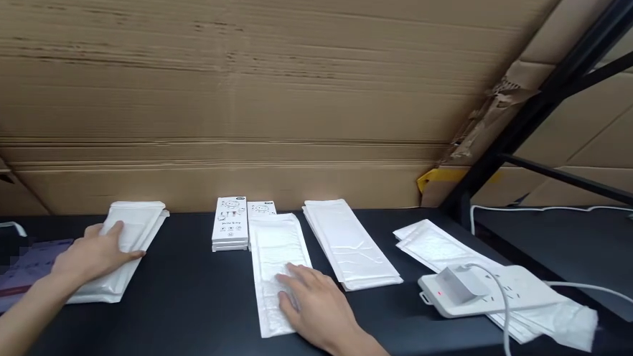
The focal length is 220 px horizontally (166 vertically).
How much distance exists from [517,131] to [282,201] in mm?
551

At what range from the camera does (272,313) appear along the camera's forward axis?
0.308 m

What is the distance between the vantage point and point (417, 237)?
505mm

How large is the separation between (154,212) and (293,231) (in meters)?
0.306

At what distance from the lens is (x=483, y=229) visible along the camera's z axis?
2.177ft

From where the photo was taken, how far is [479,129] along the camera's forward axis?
0.522 m

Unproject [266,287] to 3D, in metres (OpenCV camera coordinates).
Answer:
(-0.083, 0.236, 0.344)

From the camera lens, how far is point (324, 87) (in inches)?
16.51

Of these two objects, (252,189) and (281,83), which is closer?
(281,83)

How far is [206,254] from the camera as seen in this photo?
382 millimetres

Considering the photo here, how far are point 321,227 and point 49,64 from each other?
57.0 cm

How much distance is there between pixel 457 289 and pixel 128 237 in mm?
564

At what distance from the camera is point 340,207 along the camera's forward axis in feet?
1.814

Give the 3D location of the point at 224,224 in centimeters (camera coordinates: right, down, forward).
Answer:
(-18.4, 12.3, 41.3)

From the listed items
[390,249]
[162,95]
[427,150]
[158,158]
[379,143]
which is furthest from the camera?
[427,150]

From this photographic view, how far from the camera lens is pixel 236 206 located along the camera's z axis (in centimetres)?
46.8

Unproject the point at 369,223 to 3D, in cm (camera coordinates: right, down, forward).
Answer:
(12.2, 14.6, 56.1)

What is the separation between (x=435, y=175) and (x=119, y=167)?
29.20 inches

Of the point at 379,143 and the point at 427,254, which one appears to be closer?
the point at 427,254

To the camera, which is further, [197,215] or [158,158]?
[197,215]

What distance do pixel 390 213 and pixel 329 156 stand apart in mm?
288

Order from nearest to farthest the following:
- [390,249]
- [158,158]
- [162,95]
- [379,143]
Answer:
1. [162,95]
2. [158,158]
3. [390,249]
4. [379,143]

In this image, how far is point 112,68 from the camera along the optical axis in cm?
29.4
